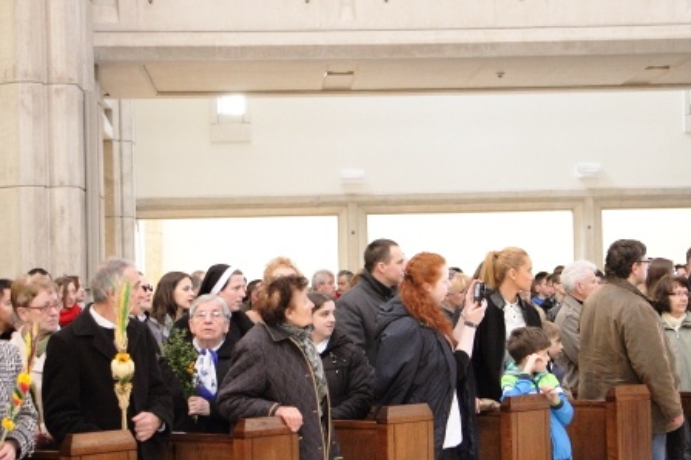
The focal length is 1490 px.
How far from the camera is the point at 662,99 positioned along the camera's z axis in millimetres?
17868

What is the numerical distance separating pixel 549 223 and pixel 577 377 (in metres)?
9.99

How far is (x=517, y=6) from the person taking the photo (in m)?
12.9

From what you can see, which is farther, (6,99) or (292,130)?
(292,130)

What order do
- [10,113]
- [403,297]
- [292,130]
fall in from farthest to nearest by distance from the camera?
1. [292,130]
2. [10,113]
3. [403,297]

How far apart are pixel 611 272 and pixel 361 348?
1495mm

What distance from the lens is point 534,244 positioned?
1834cm

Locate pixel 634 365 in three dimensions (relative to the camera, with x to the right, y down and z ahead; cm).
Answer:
(145, 67, 740)

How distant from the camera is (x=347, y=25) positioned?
1280cm

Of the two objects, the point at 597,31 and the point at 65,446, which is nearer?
the point at 65,446

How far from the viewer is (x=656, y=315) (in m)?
7.34

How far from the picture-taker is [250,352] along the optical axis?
5.87 metres

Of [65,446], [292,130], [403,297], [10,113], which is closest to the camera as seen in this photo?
[65,446]

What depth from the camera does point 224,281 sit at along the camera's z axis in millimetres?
7197

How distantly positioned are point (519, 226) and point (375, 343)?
459 inches

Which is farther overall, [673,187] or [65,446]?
[673,187]

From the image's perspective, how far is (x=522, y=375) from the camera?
6.99 m

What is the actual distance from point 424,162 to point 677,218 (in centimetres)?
354

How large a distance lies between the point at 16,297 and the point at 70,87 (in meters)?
4.93

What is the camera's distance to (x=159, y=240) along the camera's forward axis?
18.8m

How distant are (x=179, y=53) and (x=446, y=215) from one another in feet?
20.0

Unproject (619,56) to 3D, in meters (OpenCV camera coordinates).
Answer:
(2.46, -1.56, 13.37)

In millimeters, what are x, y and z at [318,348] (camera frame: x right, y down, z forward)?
(-116, 509, 6434)
